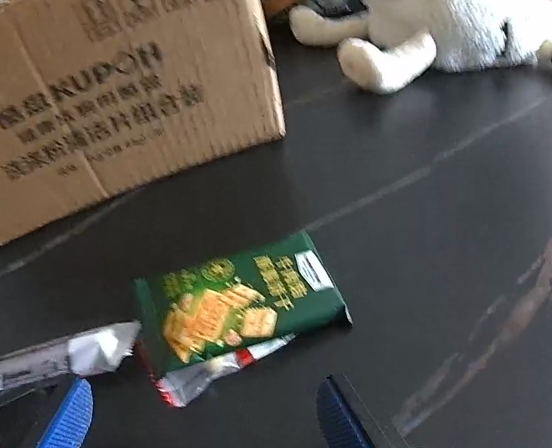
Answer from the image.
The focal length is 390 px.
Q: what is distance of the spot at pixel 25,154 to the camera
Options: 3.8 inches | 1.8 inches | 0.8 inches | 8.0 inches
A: 8.0 inches
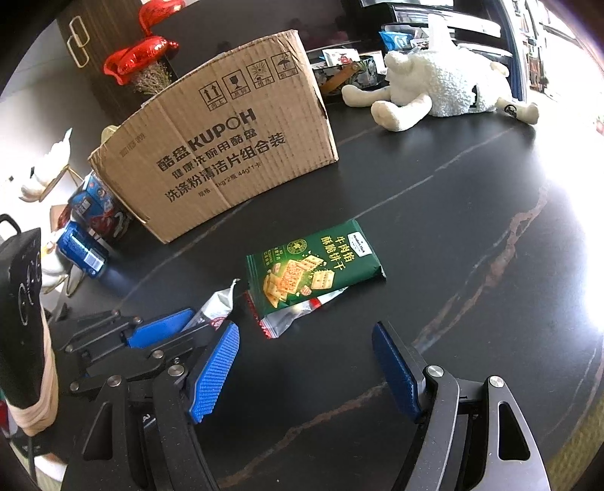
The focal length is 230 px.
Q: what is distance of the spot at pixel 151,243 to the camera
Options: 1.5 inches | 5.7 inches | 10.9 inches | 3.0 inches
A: 10.9 inches
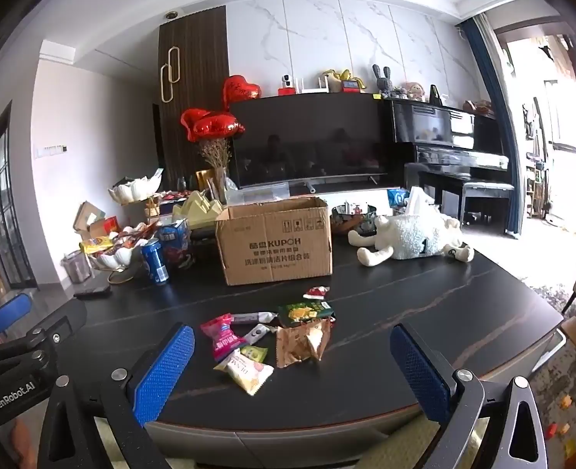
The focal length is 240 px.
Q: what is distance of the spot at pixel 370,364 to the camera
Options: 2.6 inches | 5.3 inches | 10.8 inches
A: 10.8 inches
